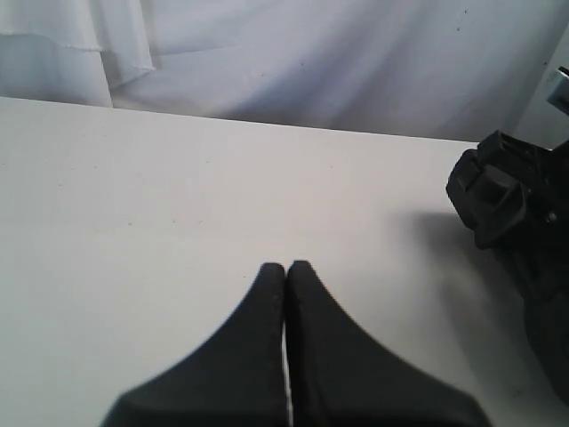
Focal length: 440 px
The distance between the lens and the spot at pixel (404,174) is 58 cm.
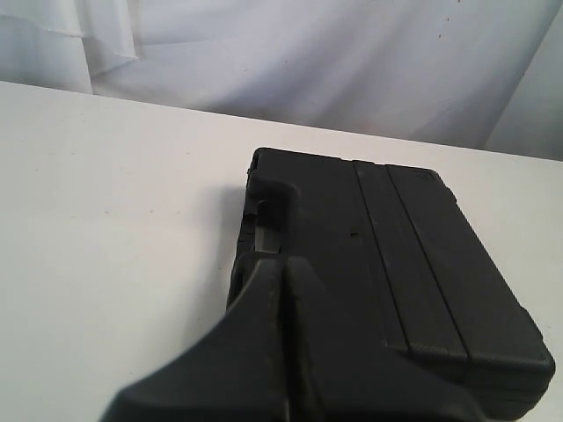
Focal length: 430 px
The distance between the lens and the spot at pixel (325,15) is 77 cm.
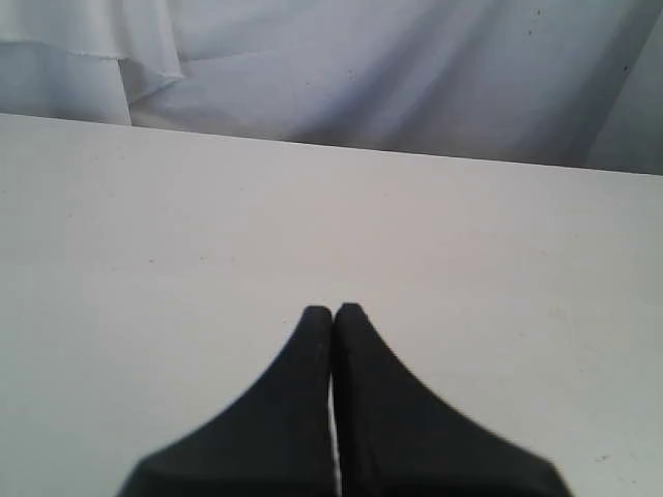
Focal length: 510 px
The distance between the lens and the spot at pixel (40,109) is 82 cm.
